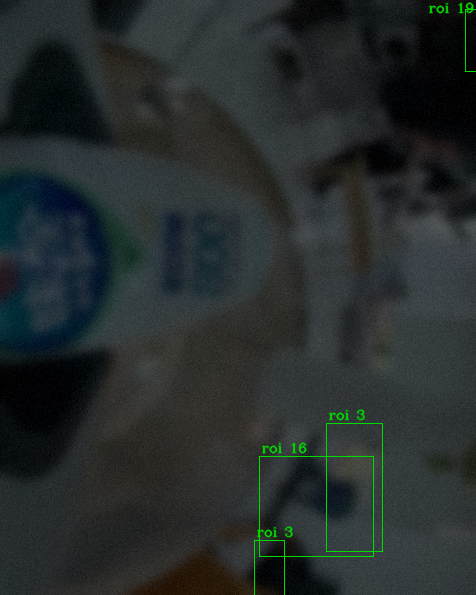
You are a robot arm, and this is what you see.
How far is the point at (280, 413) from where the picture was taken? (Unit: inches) The point at (280, 413) lies at roughly 10.1in from the camera.
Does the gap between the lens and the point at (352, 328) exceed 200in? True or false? false
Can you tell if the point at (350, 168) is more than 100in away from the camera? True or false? false
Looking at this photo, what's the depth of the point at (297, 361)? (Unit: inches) The estimated depth of the point at (297, 361) from the camera is 10.8in.
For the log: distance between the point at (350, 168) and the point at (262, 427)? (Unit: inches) The point at (350, 168) and the point at (262, 427) are 62.2in apart.
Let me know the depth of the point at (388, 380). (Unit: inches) From the viewpoint of this photo, the point at (388, 380) is 8.6in away.
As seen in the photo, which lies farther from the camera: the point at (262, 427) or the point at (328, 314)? For the point at (262, 427) versus the point at (328, 314), the deeper object is the point at (328, 314).
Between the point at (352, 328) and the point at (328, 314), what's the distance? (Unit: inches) The point at (352, 328) and the point at (328, 314) sit about 41.2in from each other.
